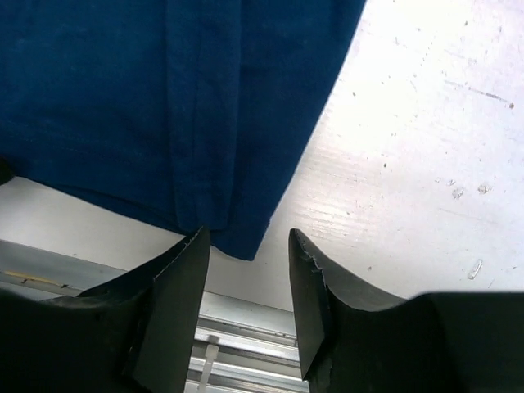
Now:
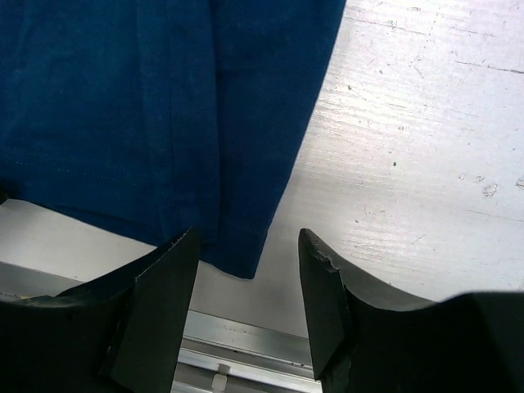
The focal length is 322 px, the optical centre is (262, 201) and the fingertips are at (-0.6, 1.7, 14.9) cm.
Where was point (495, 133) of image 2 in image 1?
[467, 146]
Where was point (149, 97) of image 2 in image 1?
[174, 88]
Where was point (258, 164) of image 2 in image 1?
[269, 157]
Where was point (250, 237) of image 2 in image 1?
[254, 223]
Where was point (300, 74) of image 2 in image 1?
[314, 77]
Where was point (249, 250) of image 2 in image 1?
[252, 235]
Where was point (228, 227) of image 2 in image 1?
[237, 214]
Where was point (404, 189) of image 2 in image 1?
[391, 188]
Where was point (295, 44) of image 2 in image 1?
[312, 49]
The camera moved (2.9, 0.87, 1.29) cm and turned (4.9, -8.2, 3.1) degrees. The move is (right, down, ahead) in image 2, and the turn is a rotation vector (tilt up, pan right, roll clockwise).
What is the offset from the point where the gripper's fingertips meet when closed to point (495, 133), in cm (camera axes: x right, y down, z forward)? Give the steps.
Match in image 1: (467, 146)
Lens distortion: small
Without the rotation = (467, 146) rotated by (-4.9, 8.2, -3.1) degrees = (532, 156)
Disparity in x = 532 − 495 = 37 px
Pixels from centre = 532 − 262 = 270 px
Depth = (focal length × move right − pixels from centre × move ahead) ÷ disparity = (322 × 2.9 − 270 × 1.29) ÷ 37 = (933.8 − 348.3) ÷ 37 = 585.5 ÷ 37 = 15.8 cm
Right of the camera ≈ 11.6 cm
Down from the camera ≈ -3.4 cm
Offset = (right, down, depth) − fingertips = (11.6, -3.4, 15.8) − (-0.6, 1.7, 14.9) = (12.2, -5.1, 0.9) cm
Would the fingertips close on that exact spot? no
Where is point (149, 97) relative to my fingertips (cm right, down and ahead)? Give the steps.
Match in image 1: (174, 88)
Lens distortion: small
Without the rotation = (174, 88) rotated by (-4.9, 8.2, -3.1) degrees = (219, 124)
Disparity in x = 219 − 149 = 70 px
Pixels from centre = 219 − 262 = -43 px
Depth = (focal length × move right − pixels from centre × move ahead) ÷ disparity = (322 × 2.9 − (-43) × 1.29) ÷ 70 = (933.8 − (-55.47)) ÷ 70 = 989.27 ÷ 70 = 14.1 cm
Right of the camera = (x − centre x) × depth ÷ focal length = (149 − 262) × 14.1 ÷ 322 = -4.9 cm
Down from the camera = (y − centre y) × depth ÷ focal length = (97 − 201) × 14.1 ÷ 322 = -4.6 cm
Offset = (right, down, depth) − fingertips = (-4.9, -4.6, 14.1) − (-0.6, 1.7, 14.9) = (-4.3, -6.3, -0.8) cm
Would the fingertips close on that exact spot? no
